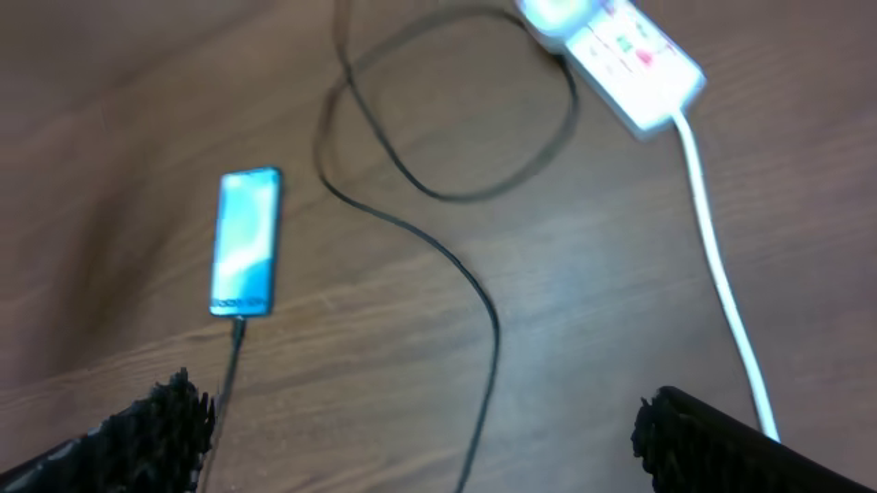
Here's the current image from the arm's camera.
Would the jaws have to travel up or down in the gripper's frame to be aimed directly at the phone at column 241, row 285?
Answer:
down
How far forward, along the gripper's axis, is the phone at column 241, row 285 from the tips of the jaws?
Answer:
0.328 meters
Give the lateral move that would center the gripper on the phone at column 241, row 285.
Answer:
0.203 meters to the left
